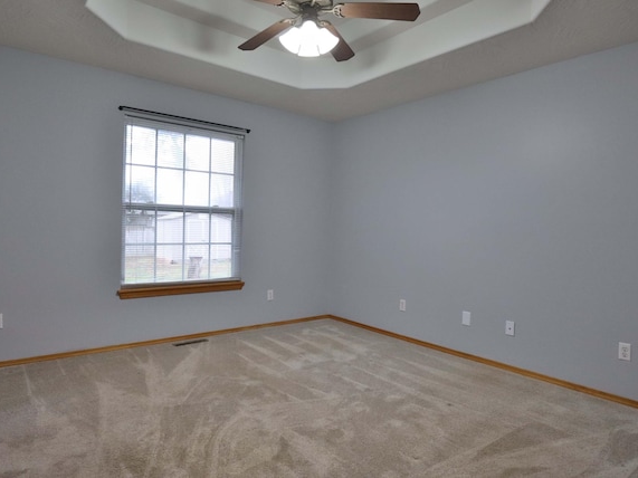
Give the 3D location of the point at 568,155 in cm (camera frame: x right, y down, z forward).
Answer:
(179, -60, 295)

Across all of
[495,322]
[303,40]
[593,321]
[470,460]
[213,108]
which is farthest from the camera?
[213,108]

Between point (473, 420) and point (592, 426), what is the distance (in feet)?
2.20

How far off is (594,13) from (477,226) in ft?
5.47

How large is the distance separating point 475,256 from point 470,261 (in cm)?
7

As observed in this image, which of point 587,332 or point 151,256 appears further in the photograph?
point 151,256

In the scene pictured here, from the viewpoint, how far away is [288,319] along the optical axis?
463cm

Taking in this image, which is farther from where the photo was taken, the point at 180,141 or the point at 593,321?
the point at 180,141

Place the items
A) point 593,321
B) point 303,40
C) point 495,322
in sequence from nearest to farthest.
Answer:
point 303,40 < point 593,321 < point 495,322

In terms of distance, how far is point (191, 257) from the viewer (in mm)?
3890

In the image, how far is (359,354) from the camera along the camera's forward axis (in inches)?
140

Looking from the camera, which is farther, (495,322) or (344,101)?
(344,101)

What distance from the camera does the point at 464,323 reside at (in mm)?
3587

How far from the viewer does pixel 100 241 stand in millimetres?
3417

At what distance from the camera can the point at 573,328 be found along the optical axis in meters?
2.93

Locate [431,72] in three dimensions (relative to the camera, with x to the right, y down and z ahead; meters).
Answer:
(0.90, -1.33, 3.26)

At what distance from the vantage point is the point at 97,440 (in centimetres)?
204

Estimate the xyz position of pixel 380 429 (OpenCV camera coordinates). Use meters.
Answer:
(0.34, 1.04, 2.24)

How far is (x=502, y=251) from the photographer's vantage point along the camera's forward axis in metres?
3.33

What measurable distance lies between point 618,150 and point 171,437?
3235 mm

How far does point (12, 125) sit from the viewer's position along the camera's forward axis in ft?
9.94

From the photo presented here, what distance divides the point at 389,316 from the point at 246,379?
183 cm

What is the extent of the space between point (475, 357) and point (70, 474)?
295cm
